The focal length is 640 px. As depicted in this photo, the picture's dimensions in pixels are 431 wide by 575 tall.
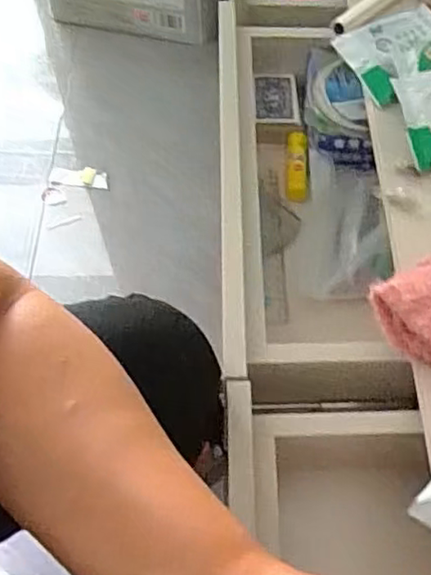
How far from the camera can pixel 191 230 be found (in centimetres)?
108.7

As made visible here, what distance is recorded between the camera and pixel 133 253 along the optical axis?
111.3 cm

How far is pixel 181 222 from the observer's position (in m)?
1.102

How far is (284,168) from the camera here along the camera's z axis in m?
0.767

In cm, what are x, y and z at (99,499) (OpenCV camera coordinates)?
(-5.2, 9.5, 28.9)

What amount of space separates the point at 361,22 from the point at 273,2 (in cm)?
16.9

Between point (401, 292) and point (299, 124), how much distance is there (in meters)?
0.363

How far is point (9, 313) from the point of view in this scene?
33.6cm

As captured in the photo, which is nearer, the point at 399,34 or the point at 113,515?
the point at 113,515

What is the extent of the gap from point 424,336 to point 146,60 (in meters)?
1.140

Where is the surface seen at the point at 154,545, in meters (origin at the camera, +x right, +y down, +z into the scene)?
(-0.026, 0.113, 0.280)

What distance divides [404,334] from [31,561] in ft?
1.880

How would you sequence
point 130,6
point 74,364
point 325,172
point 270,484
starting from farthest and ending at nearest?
point 130,6 > point 325,172 > point 270,484 > point 74,364

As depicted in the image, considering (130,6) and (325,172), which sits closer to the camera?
(325,172)

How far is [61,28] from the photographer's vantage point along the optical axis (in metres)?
1.412

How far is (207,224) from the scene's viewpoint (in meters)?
1.081

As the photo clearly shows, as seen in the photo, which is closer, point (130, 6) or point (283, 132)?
point (283, 132)

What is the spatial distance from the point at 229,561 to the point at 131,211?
903 millimetres

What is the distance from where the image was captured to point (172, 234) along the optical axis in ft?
3.604

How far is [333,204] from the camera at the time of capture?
0.713 metres

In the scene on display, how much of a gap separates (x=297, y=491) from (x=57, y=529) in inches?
12.12

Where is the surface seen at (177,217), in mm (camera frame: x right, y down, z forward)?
(-64, -121, 1107)

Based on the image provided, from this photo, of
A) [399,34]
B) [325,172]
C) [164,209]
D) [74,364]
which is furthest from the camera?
[164,209]
